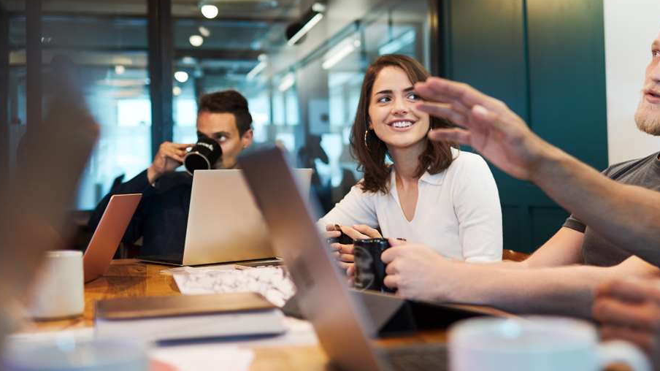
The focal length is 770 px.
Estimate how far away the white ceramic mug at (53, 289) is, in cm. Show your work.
Opposite edges: (56, 250), (56, 319)
True size ~ 11.4 cm
Size in pixels = 319 - 250 = 69 px
Depth = focal length * true size / size in pixels = 770 * 11.4 / 69 = 127.2 cm
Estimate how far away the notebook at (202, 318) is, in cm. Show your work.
Opposite edges: (94, 324), (283, 314)
True size ~ 24.0 cm
Size in pixels = sqrt((283 - 94)**2 + (324 - 314)**2) = 189 px
Depth = focal length * true size / size in pixels = 770 * 24.0 / 189 = 97.8 cm
